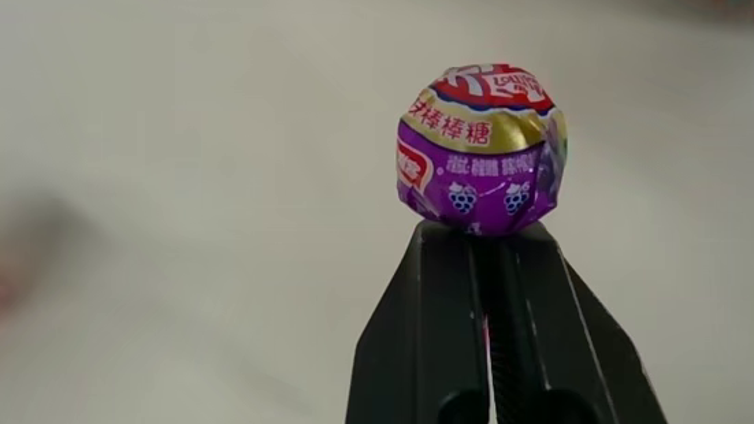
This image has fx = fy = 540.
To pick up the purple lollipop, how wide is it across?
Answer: 2.7 cm
